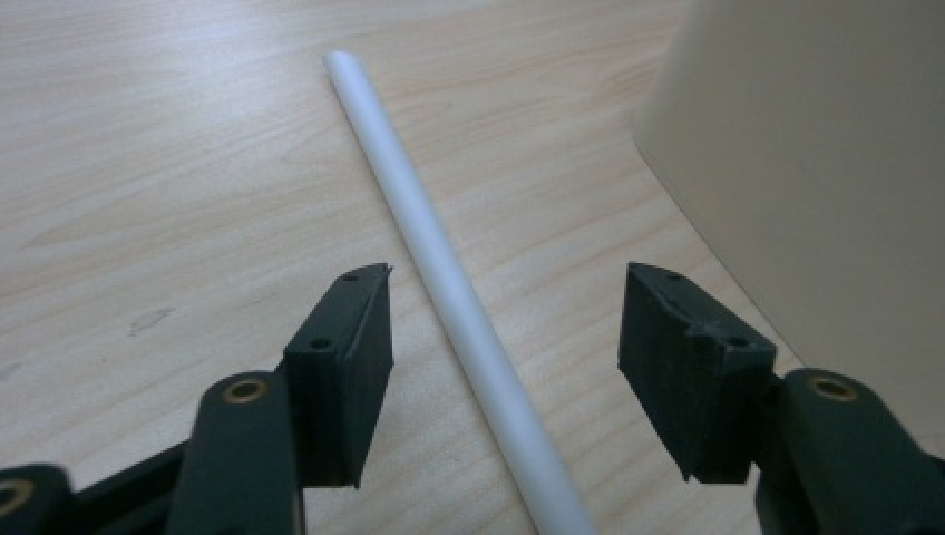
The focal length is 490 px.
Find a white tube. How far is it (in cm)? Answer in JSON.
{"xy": [553, 500], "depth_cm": 11.3}
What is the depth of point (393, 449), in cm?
12.3
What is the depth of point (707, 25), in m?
0.135
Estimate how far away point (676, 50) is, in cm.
15.0
